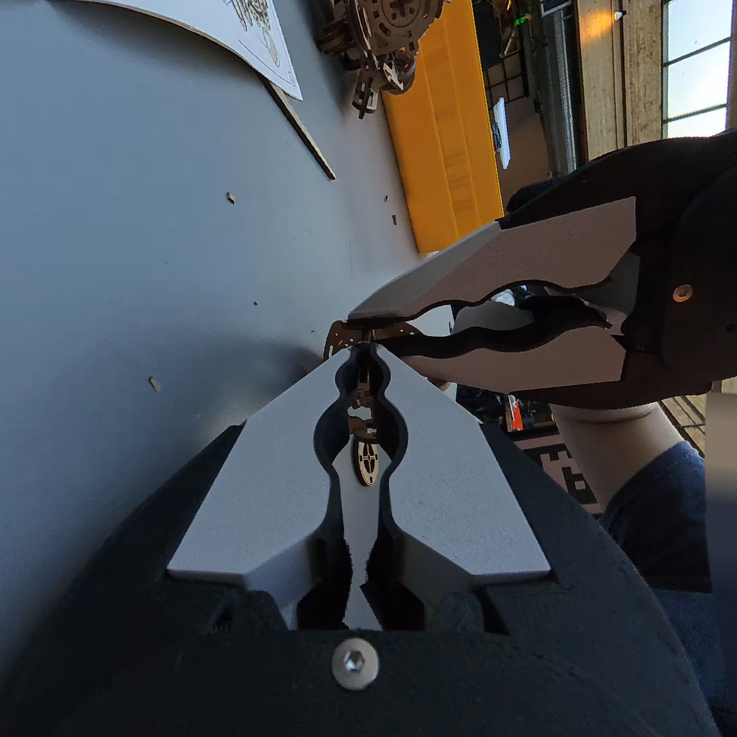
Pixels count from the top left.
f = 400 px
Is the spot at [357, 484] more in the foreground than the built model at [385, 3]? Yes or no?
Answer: Yes.
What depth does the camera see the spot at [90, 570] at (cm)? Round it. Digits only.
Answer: 6
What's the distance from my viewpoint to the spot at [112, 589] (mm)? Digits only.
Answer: 60
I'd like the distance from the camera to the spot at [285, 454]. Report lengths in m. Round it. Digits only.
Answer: 0.09
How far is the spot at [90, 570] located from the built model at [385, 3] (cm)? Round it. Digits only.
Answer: 33
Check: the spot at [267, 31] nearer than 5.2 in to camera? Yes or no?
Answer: No.
